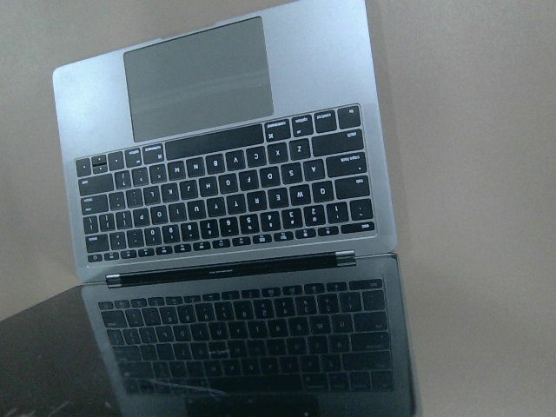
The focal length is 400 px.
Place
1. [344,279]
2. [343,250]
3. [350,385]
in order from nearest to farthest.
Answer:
1. [350,385]
2. [344,279]
3. [343,250]

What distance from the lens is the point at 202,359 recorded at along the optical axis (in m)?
0.22

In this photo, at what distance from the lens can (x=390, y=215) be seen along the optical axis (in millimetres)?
314

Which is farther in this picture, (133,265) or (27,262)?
(27,262)

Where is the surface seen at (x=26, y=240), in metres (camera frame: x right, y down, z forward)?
(-0.265, 0.035, 0.421)

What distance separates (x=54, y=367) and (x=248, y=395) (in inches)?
5.36

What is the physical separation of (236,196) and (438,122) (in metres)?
0.17

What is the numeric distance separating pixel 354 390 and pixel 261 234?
0.594 ft

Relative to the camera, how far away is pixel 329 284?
28.4cm

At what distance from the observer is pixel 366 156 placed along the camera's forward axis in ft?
1.04

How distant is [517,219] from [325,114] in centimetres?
16.5

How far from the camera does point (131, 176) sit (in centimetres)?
37.5

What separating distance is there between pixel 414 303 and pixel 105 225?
287mm

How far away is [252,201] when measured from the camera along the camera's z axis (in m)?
0.34

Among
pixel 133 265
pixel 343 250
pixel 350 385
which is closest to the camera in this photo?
pixel 350 385

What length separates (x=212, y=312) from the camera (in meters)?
0.28

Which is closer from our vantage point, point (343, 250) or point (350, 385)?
point (350, 385)

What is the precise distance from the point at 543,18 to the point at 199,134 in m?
0.28

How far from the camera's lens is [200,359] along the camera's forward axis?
0.23 metres

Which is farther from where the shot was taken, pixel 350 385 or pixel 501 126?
pixel 501 126

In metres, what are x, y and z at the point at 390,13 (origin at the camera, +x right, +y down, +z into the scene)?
(0.088, -0.153, 0.318)

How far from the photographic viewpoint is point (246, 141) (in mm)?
343

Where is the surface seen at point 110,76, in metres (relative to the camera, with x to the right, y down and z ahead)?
(-0.159, -0.123, 0.378)
